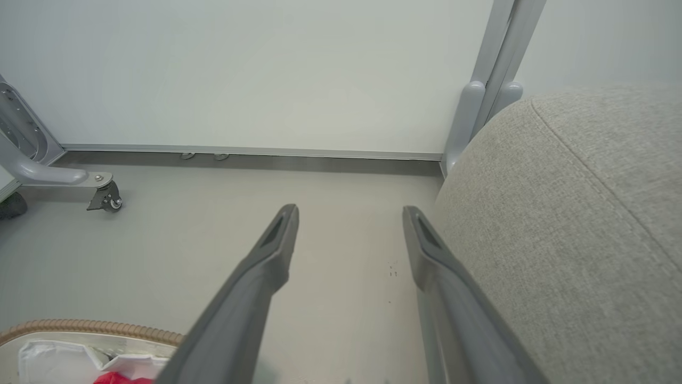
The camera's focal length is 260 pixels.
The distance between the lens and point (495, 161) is 21.3 cm.
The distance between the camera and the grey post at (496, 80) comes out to 45.4 cm.
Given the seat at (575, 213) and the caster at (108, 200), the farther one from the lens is the caster.
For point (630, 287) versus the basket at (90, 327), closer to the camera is point (630, 287).
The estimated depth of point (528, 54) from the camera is 42.4 cm.
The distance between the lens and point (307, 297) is 42.3 cm.
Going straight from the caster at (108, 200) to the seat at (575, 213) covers 73.3 cm.
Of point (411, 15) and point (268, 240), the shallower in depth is point (268, 240).
